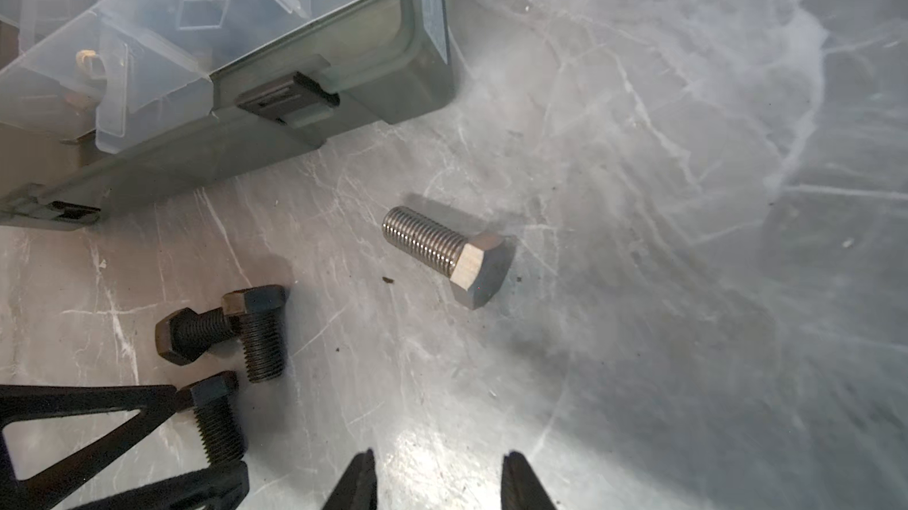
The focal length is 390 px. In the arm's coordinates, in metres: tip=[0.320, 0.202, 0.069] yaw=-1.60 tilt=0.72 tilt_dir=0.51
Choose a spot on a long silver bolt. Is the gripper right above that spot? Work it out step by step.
Long silver bolt: pixel (475, 261)
Spot straight below the gripper: (494, 415)
Offset right in the picture ~ 0.001 m
Offset up in the picture ~ 0.052 m
Picture right, in the arm's axes = (cos(yaw), sin(yaw)) = (cos(-1.60), sin(-1.60)) = (-0.029, -1.000)
Picture up, in the arm's axes = (-sin(yaw), cos(yaw)) = (1.000, -0.029)
Move = offset right * picture right + offset up * picture up = 0.001 * (-0.029, -1.000) + 0.052 * (1.000, -0.029) = (0.052, -0.003) m
New position = tip + move = (0.320, 0.202) + (0.052, -0.003) = (0.372, 0.199) m
Distance to move = sqrt(0.052**2 + (-0.003)**2) = 0.052 m
Lined up (within 0.02 m)? 0.052 >= 0.02, so no
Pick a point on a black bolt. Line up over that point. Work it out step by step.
Black bolt: pixel (252, 307)
Spot straight below the gripper: (494, 415)
Offset right in the picture ~ -0.102 m
Offset up in the picture ~ 0.039 m
Picture right, in the arm's axes = (cos(yaw), sin(yaw)) = (cos(-1.60), sin(-1.60)) = (-0.029, -1.000)
Picture up, in the arm's axes = (-sin(yaw), cos(yaw)) = (1.000, -0.029)
Move = offset right * picture right + offset up * picture up = -0.102 * (-0.029, -1.000) + 0.039 * (1.000, -0.029) = (0.042, 0.101) m
New position = tip + move = (0.320, 0.202) + (0.042, 0.101) = (0.362, 0.303) m
Distance to move = sqrt(0.042**2 + 0.101**2) = 0.109 m
Lined up to begin with (within 0.02 m)? 0.109 >= 0.02, so no
